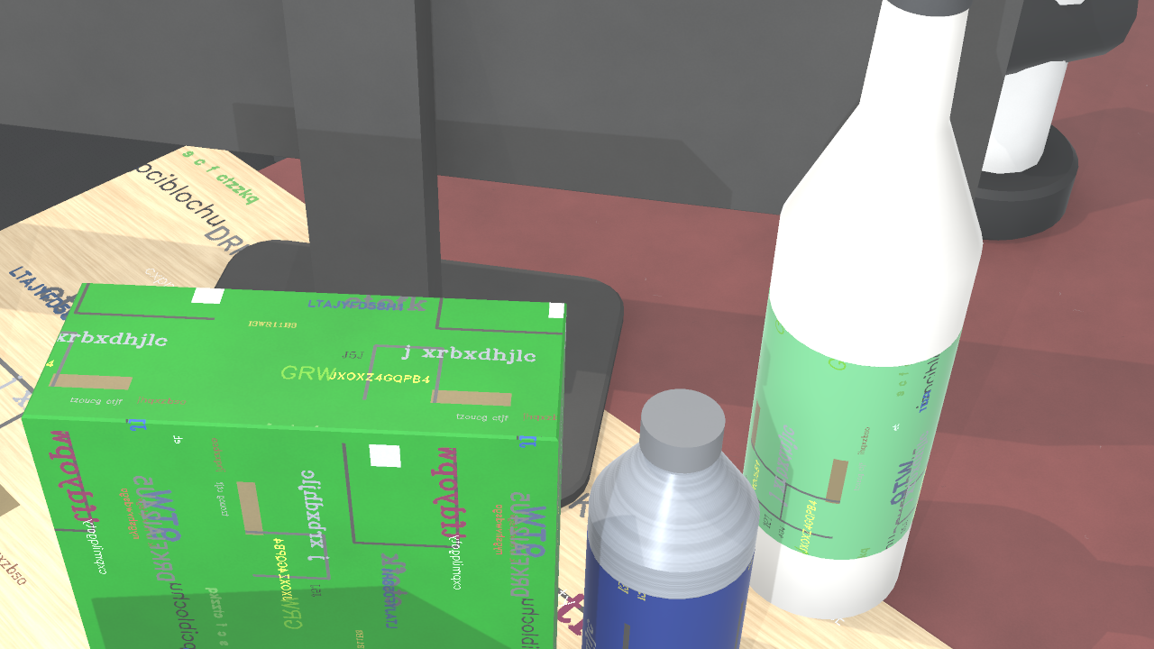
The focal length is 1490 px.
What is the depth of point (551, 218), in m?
0.876
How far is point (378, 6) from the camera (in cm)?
59.8
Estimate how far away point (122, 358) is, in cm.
46.7
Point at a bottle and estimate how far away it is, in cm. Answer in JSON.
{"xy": [670, 535], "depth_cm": 53.6}
